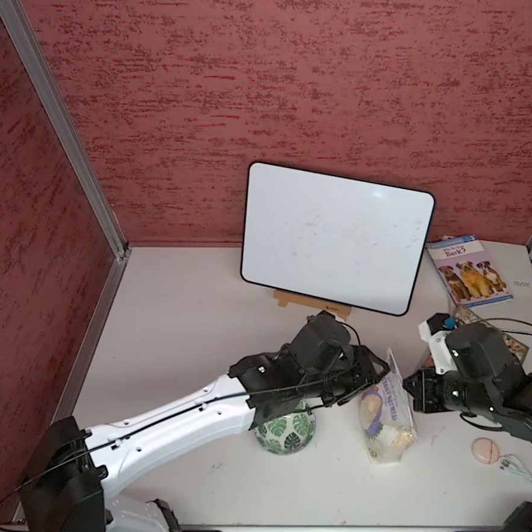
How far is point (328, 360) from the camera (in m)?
0.583
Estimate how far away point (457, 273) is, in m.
1.146
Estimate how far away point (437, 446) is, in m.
0.881
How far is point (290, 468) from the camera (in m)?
0.852
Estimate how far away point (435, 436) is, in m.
0.891
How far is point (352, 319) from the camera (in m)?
1.073
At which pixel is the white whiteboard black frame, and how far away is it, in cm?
(354, 246), 97.5 cm
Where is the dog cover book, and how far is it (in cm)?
(472, 279), 113.1 cm
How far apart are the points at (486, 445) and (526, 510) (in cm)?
19.0
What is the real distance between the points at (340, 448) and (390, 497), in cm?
12.8
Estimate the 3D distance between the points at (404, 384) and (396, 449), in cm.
14.7
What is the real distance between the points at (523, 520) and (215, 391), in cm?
52.3
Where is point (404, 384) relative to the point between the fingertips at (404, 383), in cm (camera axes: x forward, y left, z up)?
-0.7, 0.2, 0.1
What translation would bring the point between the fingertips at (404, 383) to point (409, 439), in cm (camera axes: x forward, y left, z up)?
3.7, -1.8, -10.8
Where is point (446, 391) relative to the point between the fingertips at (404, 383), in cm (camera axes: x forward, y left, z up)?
-11.9, -3.4, 1.5
